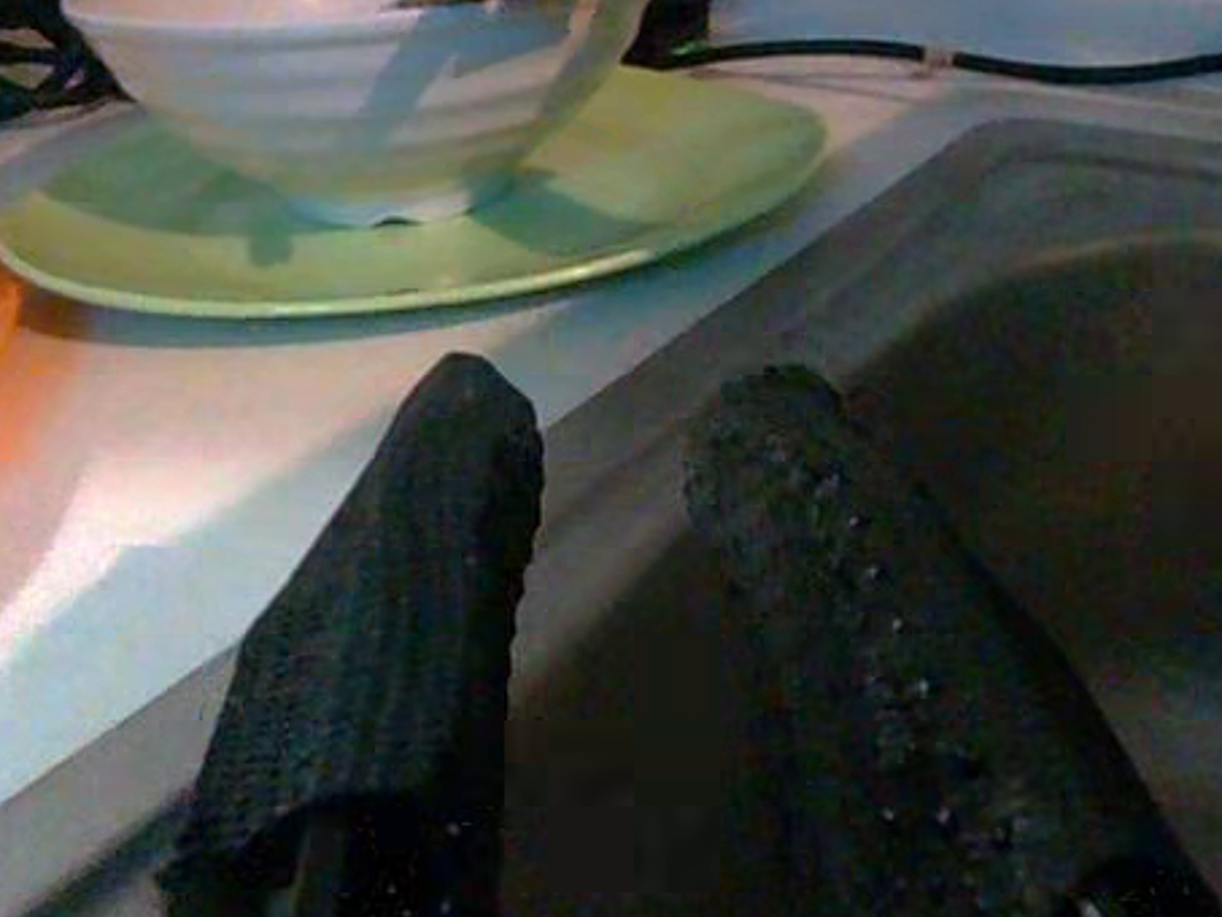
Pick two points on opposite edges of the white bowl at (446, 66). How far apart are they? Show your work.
True size ≈ 12.3 cm
Endpoints: (135, 99), (623, 48)
Apparent size = sqrt((623 - 135)^2 + (99 - 48)^2) = 491 px
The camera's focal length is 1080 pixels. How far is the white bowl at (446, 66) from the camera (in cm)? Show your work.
Depth = focal length * true size / apparent size = 1080 * 12.3 / 491 = 27.1 cm
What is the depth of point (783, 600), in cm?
7.5
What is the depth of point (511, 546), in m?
0.082
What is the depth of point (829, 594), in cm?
7.1
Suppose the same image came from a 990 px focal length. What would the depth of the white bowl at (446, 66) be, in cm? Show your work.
Depth = focal length * true size / apparent size = 990 * 12.3 / 491 = 24.8 cm
